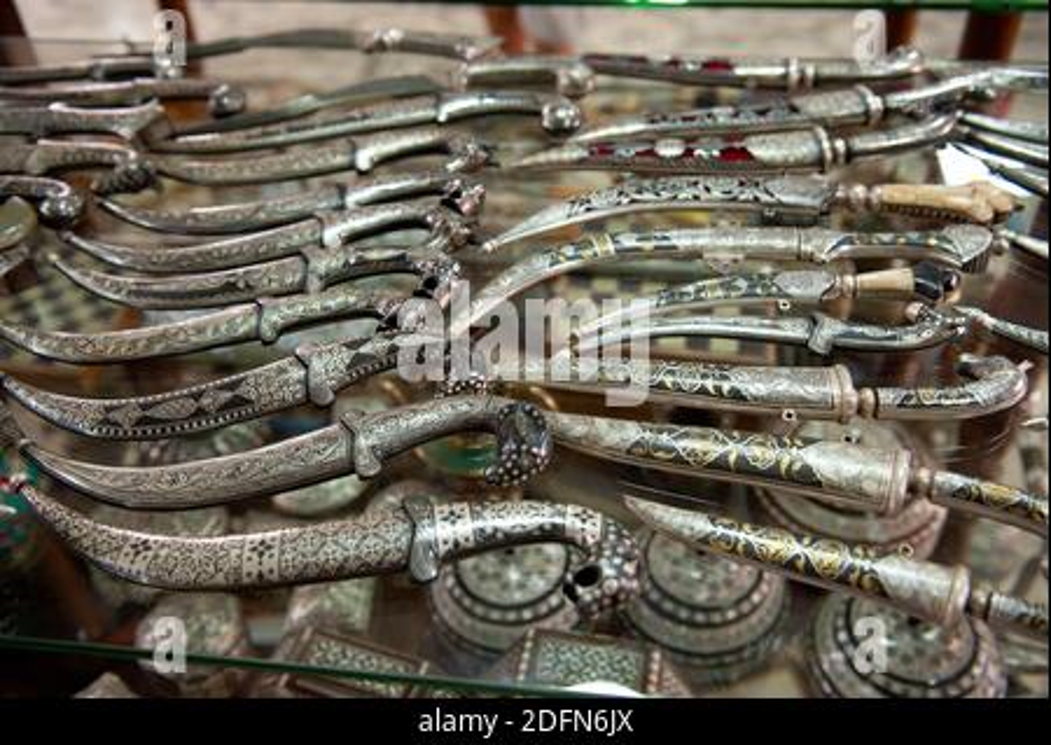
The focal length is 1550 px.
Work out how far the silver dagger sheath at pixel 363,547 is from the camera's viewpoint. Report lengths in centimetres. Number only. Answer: 76.9
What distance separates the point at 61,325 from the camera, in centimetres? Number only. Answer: 90.0
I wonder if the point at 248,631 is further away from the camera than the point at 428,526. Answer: yes
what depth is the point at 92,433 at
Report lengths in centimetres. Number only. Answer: 82.6
